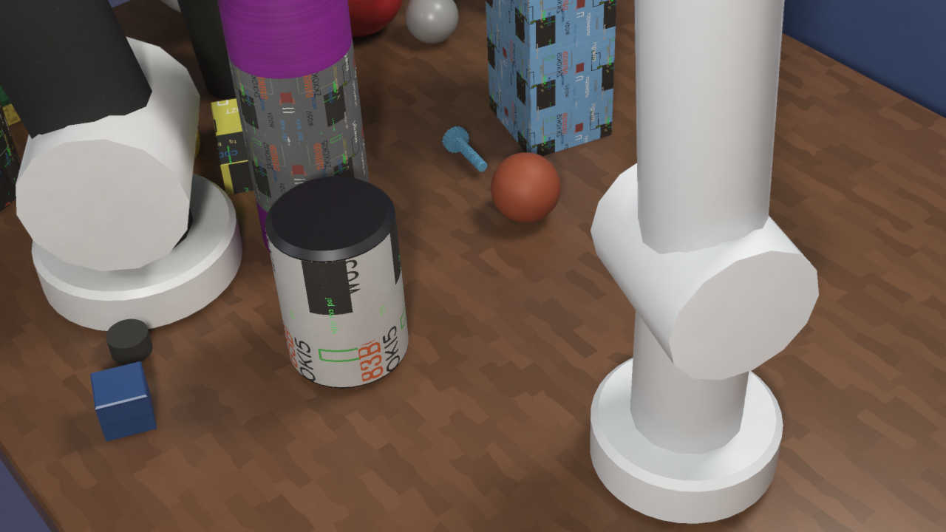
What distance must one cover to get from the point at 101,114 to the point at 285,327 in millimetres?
163

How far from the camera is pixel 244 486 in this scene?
0.76 metres

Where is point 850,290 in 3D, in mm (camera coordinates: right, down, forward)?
(240, 16, 853)

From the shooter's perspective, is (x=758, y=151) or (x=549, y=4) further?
(x=549, y=4)

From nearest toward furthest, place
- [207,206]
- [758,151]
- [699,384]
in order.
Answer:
[758,151]
[699,384]
[207,206]

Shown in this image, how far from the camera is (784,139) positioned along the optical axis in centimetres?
97.4

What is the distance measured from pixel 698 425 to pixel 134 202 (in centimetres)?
35.3

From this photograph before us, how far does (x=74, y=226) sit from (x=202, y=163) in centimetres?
19.0

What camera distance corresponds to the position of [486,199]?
936 mm

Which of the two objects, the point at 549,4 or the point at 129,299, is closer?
the point at 129,299

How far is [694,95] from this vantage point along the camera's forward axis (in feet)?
1.83

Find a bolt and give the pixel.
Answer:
(459, 143)

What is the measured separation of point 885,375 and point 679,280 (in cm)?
24.2

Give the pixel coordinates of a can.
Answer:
(338, 280)

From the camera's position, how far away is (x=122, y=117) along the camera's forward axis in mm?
783

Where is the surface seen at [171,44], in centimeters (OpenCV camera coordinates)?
(-24.7, -18.2, 110.2)

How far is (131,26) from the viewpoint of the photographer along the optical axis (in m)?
1.13

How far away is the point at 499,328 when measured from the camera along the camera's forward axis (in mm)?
841

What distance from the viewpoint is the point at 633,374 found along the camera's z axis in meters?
0.72
